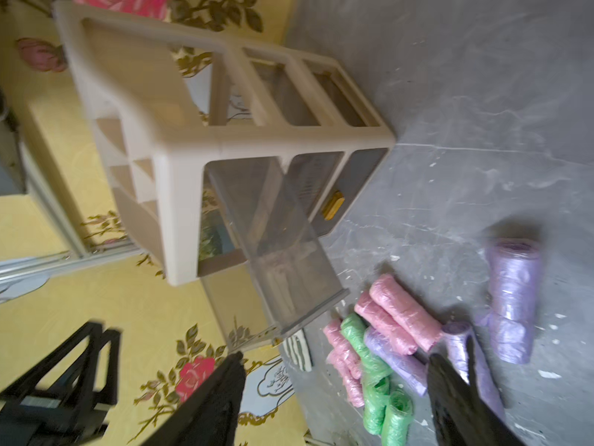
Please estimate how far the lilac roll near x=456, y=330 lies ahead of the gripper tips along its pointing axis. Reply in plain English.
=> The lilac roll near x=456, y=330: 14.5 centimetres.
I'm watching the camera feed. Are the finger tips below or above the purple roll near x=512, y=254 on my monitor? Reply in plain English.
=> In the picture, the finger tips are below the purple roll near x=512, y=254.
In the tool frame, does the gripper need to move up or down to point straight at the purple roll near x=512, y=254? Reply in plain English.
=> Go down.
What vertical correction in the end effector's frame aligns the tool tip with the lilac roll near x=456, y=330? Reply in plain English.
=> It's 14.1 centimetres down.
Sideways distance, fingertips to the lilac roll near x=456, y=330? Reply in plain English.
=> Probably 14.3 centimetres to the right.
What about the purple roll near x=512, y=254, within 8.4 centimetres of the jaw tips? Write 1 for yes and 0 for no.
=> 0
